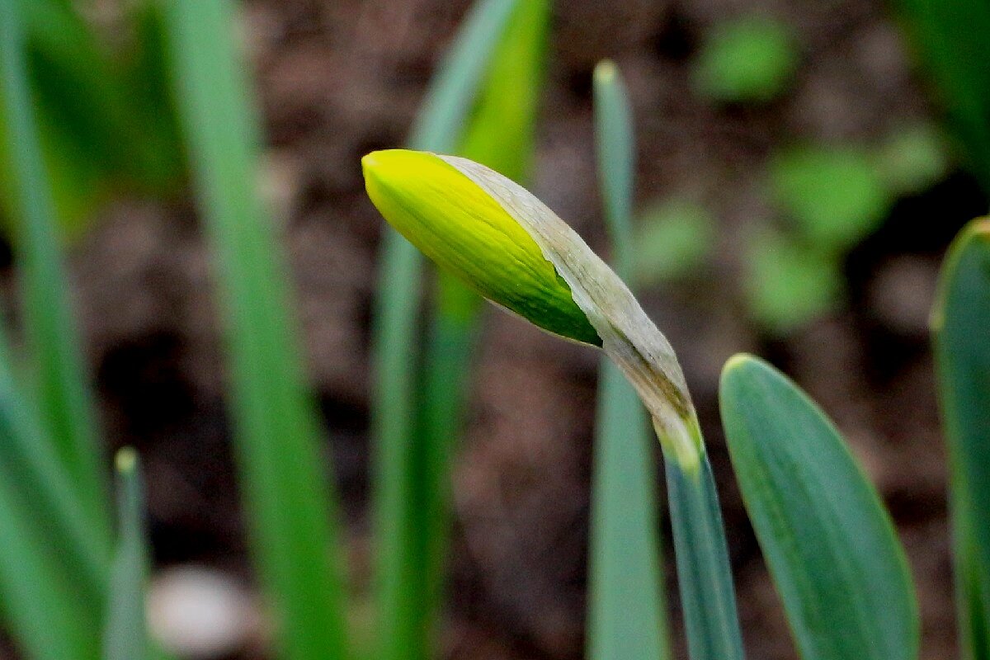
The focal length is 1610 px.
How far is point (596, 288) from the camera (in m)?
0.182
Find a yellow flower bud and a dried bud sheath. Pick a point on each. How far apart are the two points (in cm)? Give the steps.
Yellow flower bud: pixel (472, 238), depth ≈ 17.5 cm
Dried bud sheath: pixel (531, 271), depth ≈ 17.7 cm
Gap across the image ≈ 0.7 cm
Depth gap = 17.7 − 17.5 = 0.2 cm
Straight-line distance = √(gap across the image² + depth gap²) = √(0.7² + 0.2²) = 0.7 cm
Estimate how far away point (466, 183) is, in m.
0.175
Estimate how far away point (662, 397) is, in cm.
18.8
